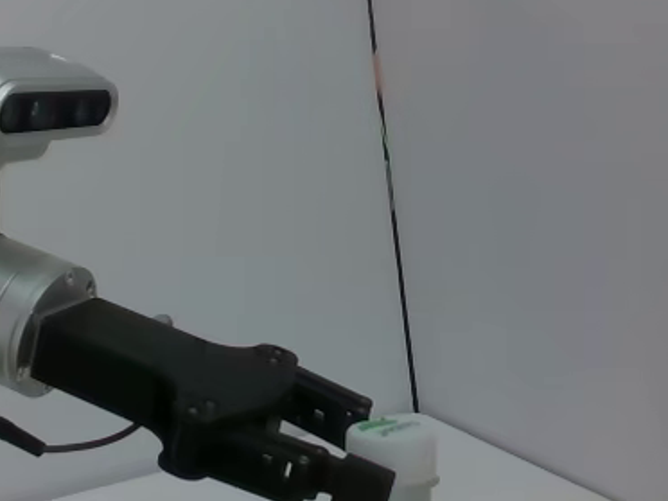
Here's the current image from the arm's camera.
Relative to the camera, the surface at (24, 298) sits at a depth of 41.6 centimeters.
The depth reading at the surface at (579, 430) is 78.8 centimeters.
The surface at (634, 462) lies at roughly 73.9 centimeters from the camera.
